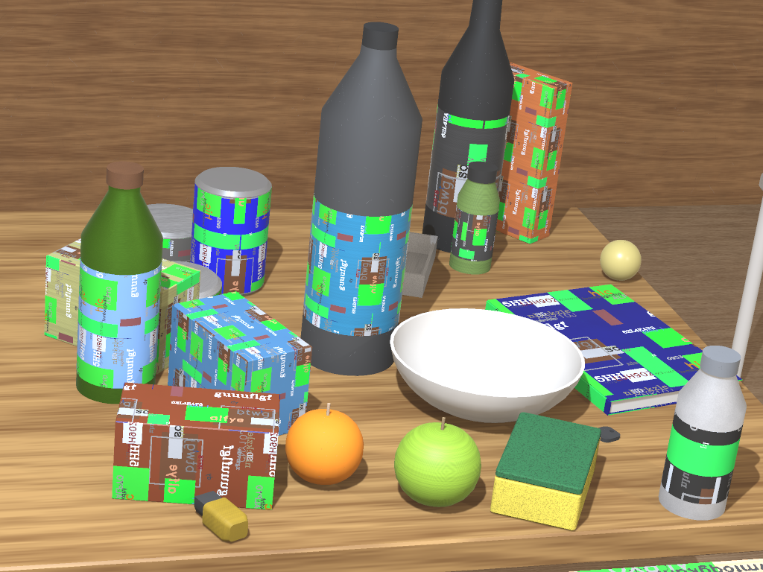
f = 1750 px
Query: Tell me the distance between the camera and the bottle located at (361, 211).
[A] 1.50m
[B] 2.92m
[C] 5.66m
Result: [A] 1.50m
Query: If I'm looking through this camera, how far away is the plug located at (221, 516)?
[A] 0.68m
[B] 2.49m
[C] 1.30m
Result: [C] 1.30m
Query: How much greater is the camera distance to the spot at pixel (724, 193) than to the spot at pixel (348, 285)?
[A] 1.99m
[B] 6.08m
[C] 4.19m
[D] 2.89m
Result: [D] 2.89m
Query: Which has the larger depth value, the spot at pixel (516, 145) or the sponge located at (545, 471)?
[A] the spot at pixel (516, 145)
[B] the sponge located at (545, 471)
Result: [A] the spot at pixel (516, 145)
